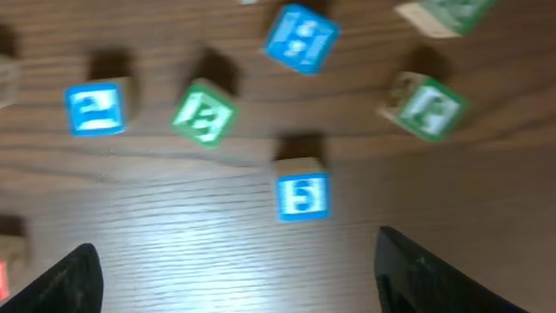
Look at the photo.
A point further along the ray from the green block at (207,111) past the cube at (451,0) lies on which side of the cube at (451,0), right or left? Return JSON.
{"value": "right"}
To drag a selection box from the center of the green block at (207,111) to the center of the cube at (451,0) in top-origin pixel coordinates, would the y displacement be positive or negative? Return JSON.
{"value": "negative"}
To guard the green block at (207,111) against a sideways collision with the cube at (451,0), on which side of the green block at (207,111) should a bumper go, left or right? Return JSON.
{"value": "right"}
